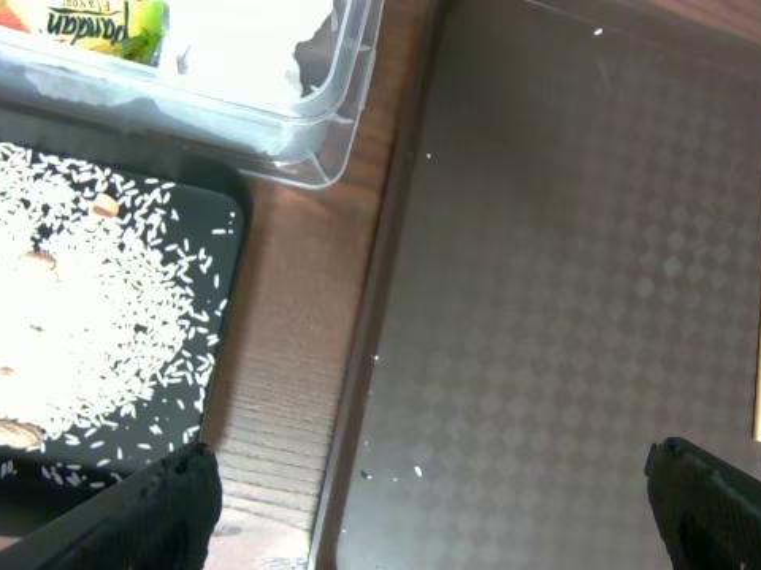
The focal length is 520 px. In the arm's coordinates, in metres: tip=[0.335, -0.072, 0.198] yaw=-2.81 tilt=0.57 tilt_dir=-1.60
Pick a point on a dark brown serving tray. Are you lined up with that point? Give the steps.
Dark brown serving tray: at (555, 345)
Going straight down, the gripper lands at: (349, 371)
Error right in the image ≈ 0.126 m
Error up in the image ≈ 0.015 m
Image right, in the arm's axes = (cos(yaw), sin(yaw)) = (cos(-2.81), sin(-2.81)) = (-0.946, -0.326)
Image up, in the arm's axes = (-sin(yaw), cos(yaw)) = (0.326, -0.946)
Move = error right × image right + error up × image up = 0.126 × (-0.946, -0.326) + 0.015 × (0.326, -0.946) = (-0.114, -0.055) m
Target = tip + move = (0.335, -0.072) + (-0.114, -0.055) = (0.221, -0.127) m
Length of the move = √((-0.114)² + (-0.055)²) = 0.127 m
Lined up (within 0.02 m)? 0.127 ≥ 0.02, so no
